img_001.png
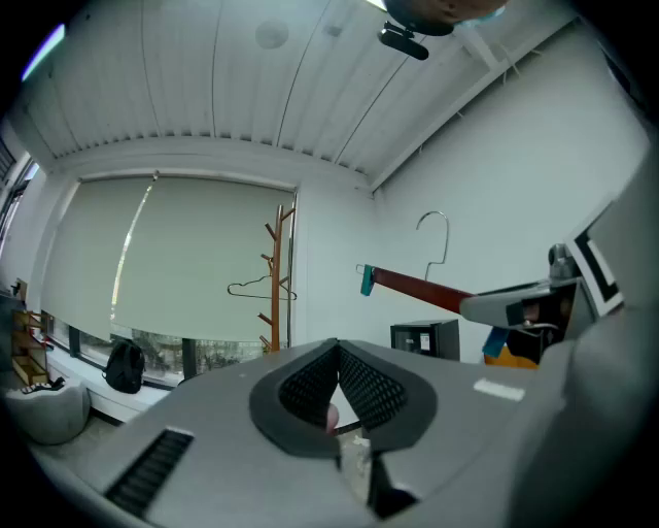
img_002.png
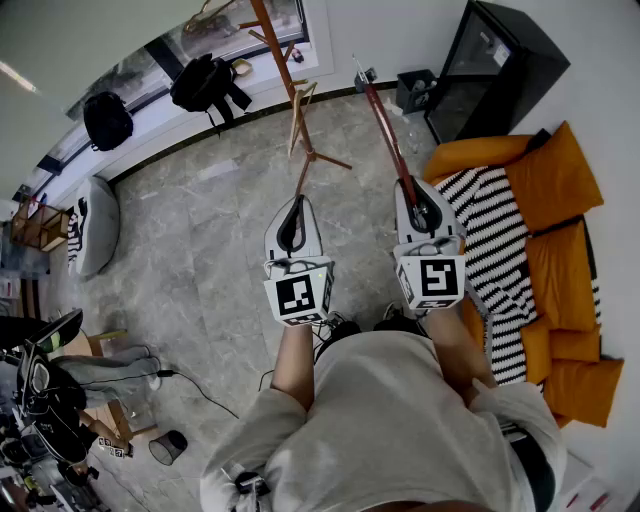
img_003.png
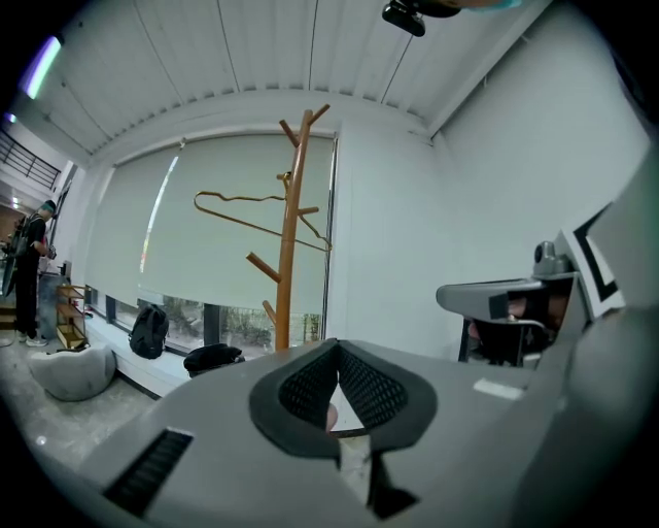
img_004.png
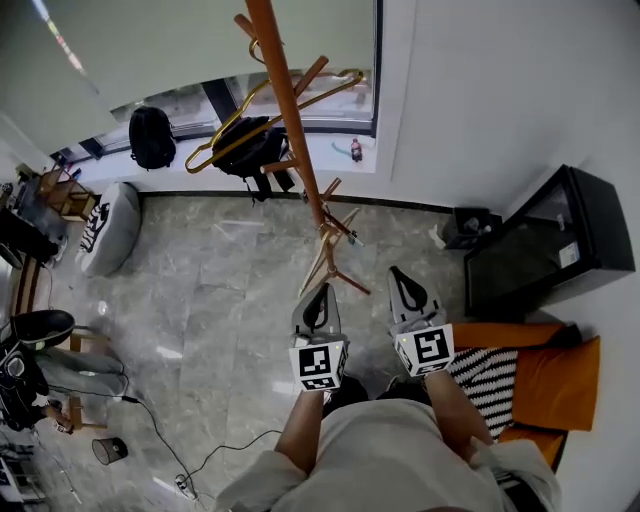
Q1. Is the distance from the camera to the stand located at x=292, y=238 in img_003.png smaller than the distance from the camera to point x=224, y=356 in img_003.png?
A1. Yes

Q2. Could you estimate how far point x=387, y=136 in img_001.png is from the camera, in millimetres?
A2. 1442

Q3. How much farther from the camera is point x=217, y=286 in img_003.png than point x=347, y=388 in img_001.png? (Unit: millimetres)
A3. 929

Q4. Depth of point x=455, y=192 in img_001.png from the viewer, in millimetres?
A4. 1091

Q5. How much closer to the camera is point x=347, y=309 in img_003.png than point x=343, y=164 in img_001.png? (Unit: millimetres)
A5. 954

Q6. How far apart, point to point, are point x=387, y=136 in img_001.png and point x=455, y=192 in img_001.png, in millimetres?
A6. 1005

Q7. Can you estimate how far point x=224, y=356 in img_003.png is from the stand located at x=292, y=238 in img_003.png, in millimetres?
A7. 1030

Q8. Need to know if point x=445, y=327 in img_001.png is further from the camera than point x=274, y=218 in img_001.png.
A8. No

